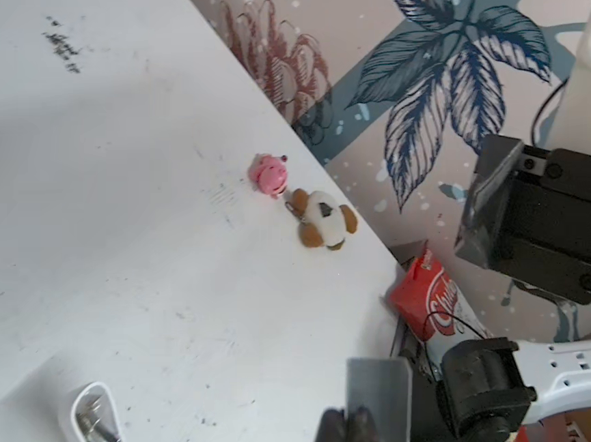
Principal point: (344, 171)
What are the camera-frame x, y, z coordinates of the red packet, in millimeters? The axes are x right, y down, z forward. (127, 171, 680)
